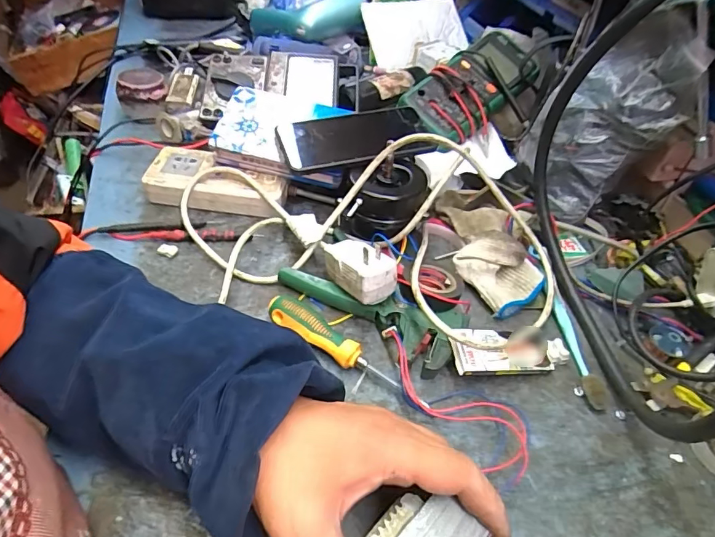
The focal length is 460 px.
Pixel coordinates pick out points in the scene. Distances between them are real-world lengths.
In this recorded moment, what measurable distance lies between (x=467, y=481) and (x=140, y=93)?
58.1 centimetres

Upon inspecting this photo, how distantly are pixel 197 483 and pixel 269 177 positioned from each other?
1.112 feet

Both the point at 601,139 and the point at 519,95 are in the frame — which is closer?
the point at 601,139

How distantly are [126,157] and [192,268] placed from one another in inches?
8.59

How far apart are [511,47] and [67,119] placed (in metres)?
0.706

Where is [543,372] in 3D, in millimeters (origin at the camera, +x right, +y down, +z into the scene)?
(156, 88, 389)

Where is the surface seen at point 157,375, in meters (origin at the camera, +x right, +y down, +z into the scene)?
(-0.111, 0.059, 0.255)

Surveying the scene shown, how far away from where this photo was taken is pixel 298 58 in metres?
0.591

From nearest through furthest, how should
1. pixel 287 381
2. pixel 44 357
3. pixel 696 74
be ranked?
pixel 287 381, pixel 44 357, pixel 696 74

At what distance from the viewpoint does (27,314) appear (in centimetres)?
28.7

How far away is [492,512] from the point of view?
0.246 m

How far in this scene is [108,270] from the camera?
327 millimetres

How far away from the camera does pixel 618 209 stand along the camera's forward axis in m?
0.535

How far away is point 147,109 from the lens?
59.7cm

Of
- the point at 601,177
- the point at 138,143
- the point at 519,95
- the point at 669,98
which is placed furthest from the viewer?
the point at 519,95

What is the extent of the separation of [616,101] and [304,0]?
0.600 meters

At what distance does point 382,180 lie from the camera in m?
0.467

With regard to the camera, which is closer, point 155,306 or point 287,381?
point 287,381

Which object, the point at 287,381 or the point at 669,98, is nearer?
the point at 287,381

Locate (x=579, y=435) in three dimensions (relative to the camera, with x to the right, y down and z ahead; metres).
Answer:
(0.171, 0.129, 0.355)

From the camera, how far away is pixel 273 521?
22.6 centimetres

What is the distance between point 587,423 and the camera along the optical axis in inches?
14.27

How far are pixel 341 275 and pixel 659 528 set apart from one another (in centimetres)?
28.9
